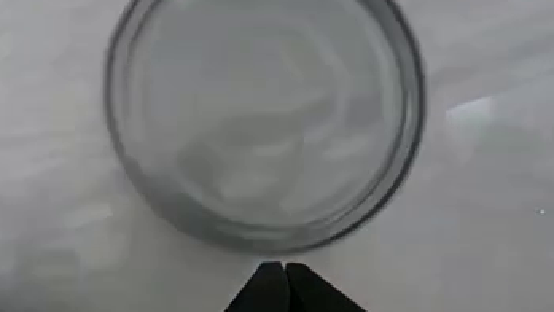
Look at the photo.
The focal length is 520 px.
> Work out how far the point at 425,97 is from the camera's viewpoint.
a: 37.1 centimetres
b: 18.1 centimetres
b: 18.1 centimetres
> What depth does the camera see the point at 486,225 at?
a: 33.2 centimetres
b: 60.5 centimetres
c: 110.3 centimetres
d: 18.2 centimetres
d: 18.2 centimetres
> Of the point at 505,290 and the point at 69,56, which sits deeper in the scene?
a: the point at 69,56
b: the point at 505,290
b: the point at 505,290
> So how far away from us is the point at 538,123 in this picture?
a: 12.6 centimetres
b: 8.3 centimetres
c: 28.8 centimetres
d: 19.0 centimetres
d: 19.0 centimetres
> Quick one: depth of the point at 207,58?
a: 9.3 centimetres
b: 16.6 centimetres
b: 16.6 centimetres
